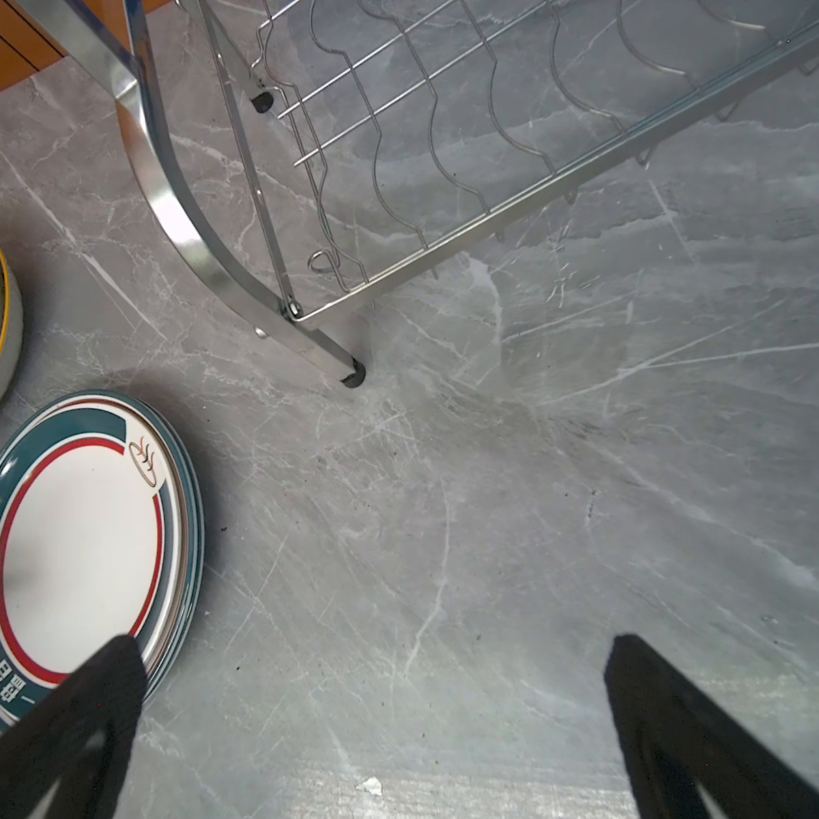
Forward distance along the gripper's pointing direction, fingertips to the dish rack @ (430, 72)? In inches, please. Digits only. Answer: 12.4
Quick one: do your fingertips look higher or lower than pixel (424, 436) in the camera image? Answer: lower
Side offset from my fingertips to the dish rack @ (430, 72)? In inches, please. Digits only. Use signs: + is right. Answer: +1.2
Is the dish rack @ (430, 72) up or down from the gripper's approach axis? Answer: up
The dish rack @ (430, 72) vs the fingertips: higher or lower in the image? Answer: higher
